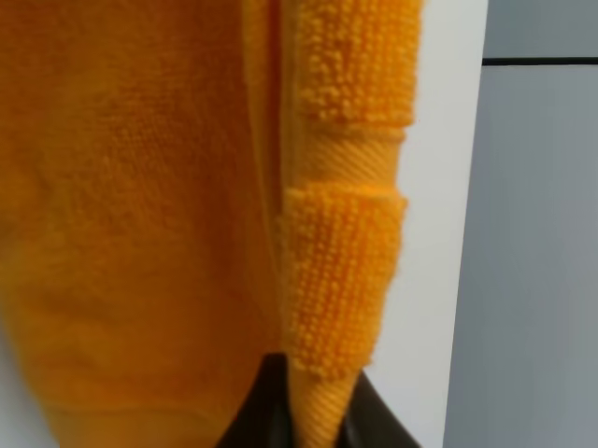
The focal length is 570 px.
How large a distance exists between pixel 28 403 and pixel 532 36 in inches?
12.10

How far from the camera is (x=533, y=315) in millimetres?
402

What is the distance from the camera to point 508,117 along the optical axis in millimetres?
346

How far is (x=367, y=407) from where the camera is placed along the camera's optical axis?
9.2 centimetres

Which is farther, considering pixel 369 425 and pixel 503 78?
pixel 503 78

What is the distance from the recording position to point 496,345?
0.413m

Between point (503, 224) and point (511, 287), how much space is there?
48mm

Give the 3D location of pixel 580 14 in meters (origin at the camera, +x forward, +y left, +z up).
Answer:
(0.314, -0.153, 0.116)

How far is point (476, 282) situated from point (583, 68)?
5.93 inches

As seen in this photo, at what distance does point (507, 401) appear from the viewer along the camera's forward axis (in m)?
0.434

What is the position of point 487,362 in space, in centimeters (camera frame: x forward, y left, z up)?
(41.9, -13.6, -10.0)

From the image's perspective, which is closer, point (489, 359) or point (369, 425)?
point (369, 425)

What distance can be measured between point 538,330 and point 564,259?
58mm

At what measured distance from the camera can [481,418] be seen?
44.1 centimetres

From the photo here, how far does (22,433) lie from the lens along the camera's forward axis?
20.2 cm

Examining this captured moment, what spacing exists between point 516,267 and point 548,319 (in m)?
0.052

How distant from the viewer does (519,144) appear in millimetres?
351

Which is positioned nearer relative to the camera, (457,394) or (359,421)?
(359,421)

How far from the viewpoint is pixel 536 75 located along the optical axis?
331 millimetres

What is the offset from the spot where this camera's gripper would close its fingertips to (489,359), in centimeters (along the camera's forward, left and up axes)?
(29.8, -13.4, -6.8)

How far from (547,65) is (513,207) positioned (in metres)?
0.090

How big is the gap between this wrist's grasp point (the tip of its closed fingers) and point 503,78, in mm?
272

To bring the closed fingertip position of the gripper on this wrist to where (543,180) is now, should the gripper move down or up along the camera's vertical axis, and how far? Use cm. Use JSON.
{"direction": "up", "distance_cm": 5.8}

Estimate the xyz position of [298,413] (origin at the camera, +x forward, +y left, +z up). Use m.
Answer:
(0.089, 0.000, -0.029)

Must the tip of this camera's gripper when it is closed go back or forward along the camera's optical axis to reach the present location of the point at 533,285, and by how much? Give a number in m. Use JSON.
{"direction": "forward", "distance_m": 0.270}
